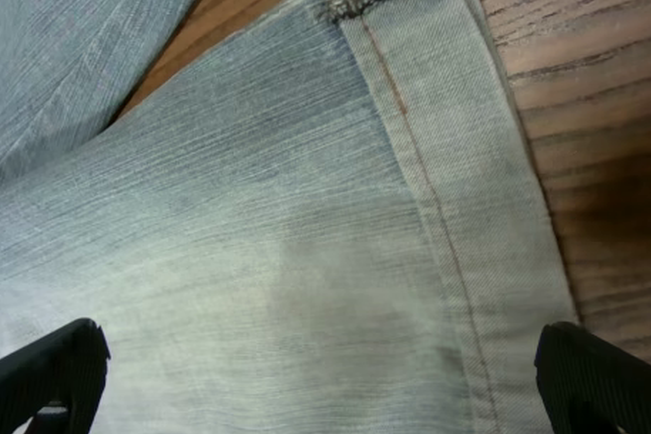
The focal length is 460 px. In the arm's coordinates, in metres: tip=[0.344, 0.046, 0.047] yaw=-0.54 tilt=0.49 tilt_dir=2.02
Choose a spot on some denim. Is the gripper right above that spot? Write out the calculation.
Denim: at (291, 231)
Where the gripper would land: (395, 259)
Error right in the picture ≈ -0.038 m
Error up in the picture ≈ 0.004 m
Picture right, in the arm's axes = (cos(yaw), sin(yaw)) = (cos(-0.54), sin(-0.54)) = (0.858, -0.514)
Picture up, in the arm's axes = (-sin(yaw), cos(yaw)) = (0.514, 0.858)
Move = error right × picture right + error up × picture up = -0.038 × (0.858, -0.514) + 0.004 × (0.514, 0.858) = (-0.031, 0.023) m
Target = tip + move = (0.344, 0.046) + (-0.031, 0.023) = (0.313, 0.069) m
Length of the move = √((-0.031)² + 0.023²) = 0.039 m
Lined up (within 0.02 m)? 0.039 ≥ 0.02, so no
